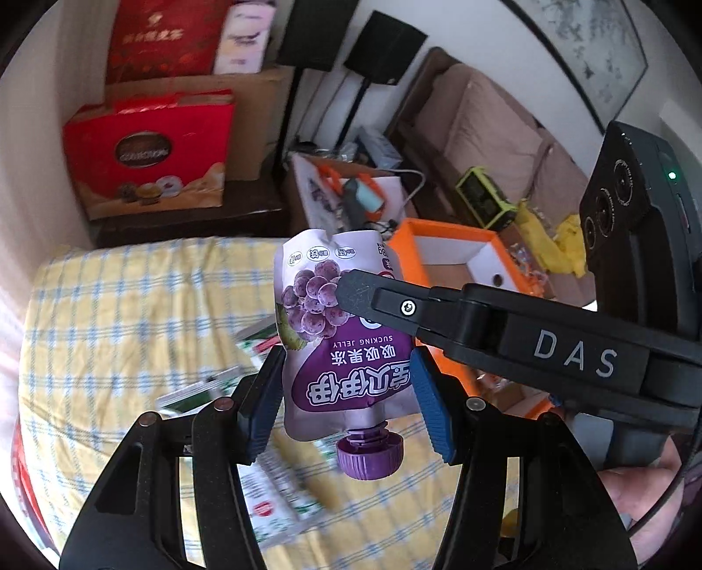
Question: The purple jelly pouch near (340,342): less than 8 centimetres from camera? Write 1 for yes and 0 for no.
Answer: 0

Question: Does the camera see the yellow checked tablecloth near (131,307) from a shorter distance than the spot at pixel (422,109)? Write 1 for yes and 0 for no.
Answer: 1

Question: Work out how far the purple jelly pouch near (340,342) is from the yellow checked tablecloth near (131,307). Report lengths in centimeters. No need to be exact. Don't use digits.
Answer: Twenty-one centimetres.

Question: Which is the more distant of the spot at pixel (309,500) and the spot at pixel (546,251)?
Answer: The spot at pixel (546,251).

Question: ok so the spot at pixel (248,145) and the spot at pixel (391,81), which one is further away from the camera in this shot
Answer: The spot at pixel (391,81).

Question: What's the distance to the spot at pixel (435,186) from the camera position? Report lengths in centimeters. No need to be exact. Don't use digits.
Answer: Seventy-one centimetres.

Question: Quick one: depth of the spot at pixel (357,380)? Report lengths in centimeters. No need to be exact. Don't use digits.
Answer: Eleven centimetres.

